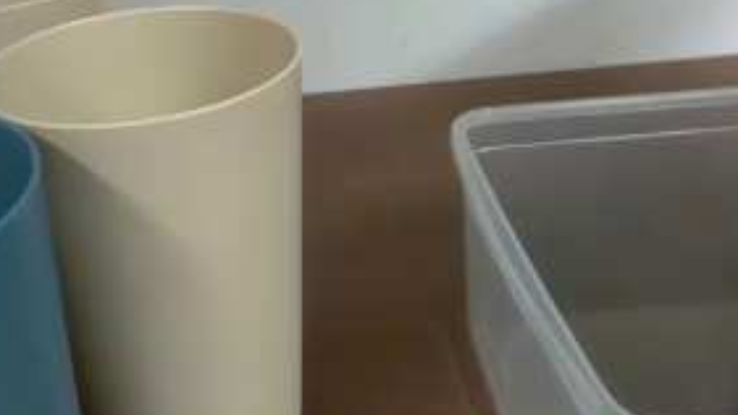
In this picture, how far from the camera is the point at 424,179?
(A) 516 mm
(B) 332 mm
A
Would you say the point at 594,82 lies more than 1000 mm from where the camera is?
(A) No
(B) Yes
A
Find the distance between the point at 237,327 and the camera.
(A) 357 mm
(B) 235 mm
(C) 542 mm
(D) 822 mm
B
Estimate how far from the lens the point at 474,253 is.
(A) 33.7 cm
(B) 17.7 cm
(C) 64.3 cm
A
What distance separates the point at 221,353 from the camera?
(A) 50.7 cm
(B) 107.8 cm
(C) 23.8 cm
C
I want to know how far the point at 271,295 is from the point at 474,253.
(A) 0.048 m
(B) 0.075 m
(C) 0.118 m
C
